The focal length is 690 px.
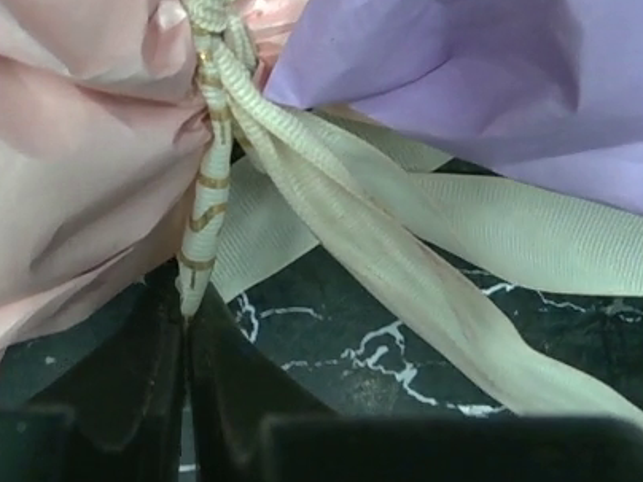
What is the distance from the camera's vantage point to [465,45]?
0.295 ft

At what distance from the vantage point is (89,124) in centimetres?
9.3

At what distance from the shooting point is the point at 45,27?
88mm

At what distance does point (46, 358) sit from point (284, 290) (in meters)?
0.056

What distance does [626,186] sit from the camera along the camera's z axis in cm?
9.4

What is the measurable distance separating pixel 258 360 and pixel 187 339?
0.062 feet

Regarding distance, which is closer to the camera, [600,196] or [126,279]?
[600,196]

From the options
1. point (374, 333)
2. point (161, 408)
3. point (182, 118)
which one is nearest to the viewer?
point (161, 408)

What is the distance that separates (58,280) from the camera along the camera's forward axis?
0.105 metres

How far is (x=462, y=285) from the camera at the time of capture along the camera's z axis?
0.145m

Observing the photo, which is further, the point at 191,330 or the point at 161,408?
the point at 191,330

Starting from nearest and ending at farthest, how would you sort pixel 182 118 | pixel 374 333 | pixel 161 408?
pixel 161 408, pixel 182 118, pixel 374 333

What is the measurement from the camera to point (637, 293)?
16.4cm

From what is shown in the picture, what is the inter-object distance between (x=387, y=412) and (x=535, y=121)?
0.095m

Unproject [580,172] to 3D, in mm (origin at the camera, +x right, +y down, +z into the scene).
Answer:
(32, -9, 94)

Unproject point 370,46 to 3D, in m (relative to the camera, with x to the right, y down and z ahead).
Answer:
(0.006, -0.025, 0.089)

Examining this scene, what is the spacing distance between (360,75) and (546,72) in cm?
2.3

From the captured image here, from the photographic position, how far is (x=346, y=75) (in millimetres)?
92

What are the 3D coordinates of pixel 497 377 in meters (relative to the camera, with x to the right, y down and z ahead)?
(0.035, 0.028, 0.153)

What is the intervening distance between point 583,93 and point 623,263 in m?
0.088

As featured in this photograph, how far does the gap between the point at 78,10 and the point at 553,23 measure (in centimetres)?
6.0

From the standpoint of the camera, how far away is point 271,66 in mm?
100

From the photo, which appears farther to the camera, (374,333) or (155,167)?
(374,333)
